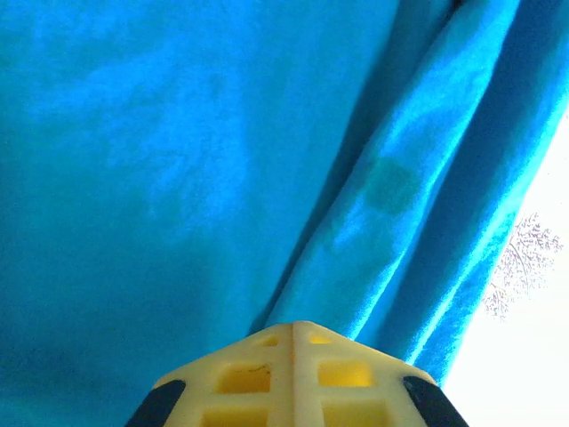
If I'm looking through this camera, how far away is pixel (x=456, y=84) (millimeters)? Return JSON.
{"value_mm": 110}
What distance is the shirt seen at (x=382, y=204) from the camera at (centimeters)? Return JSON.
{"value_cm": 12.0}
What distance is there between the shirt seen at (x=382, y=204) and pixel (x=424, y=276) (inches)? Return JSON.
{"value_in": 1.7}
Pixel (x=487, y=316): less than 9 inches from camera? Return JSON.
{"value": true}
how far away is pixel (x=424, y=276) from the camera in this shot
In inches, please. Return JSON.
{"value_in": 5.5}
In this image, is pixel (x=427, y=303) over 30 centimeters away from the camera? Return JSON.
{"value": false}
